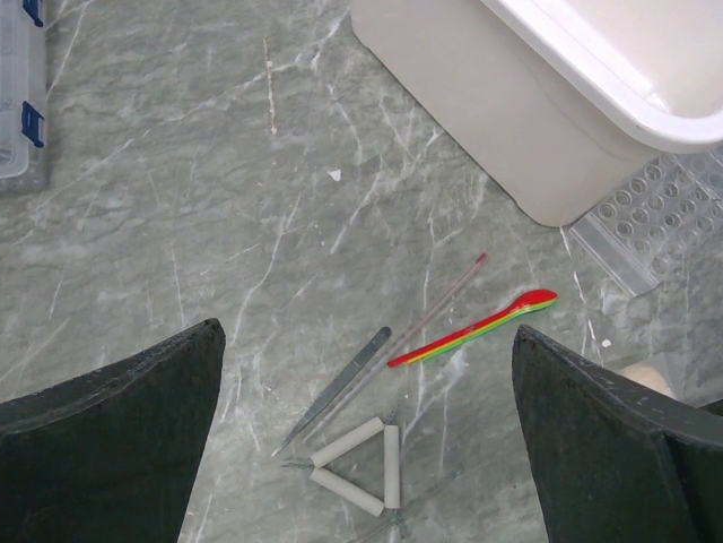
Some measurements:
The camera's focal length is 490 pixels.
I need to know if the spot at pixel x=393, y=235 is closer than 20 inches to the camera.
Answer:
Yes
Distance, the spot at pixel x=255, y=468 to the spot at pixel x=495, y=87 in inches?
Answer:
It's about 12.2 inches.
Could you estimate how far the spot at pixel x=324, y=206 is from the camera in inches?
Answer:
Approximately 16.0 inches.
How distant is the spot at pixel x=508, y=175 from the spot at pixel x=324, y=206 in inches?
Answer:
Looks like 6.0 inches.
Which is the far one, the spot at pixel x=62, y=276 or the spot at pixel x=495, y=87?
Answer:
The more distant is the spot at pixel x=62, y=276.
